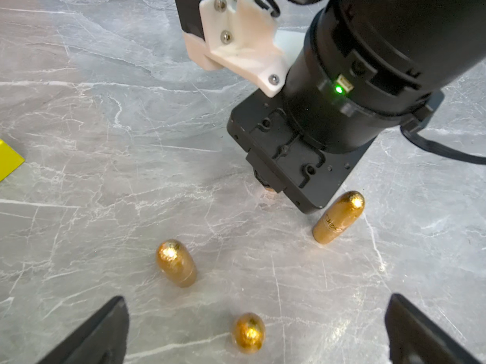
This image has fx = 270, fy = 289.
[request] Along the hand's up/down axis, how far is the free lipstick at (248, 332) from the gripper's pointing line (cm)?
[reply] down 4.3
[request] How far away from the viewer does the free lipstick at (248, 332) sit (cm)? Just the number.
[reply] 13.1
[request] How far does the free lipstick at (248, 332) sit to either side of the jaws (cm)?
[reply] left 0.5
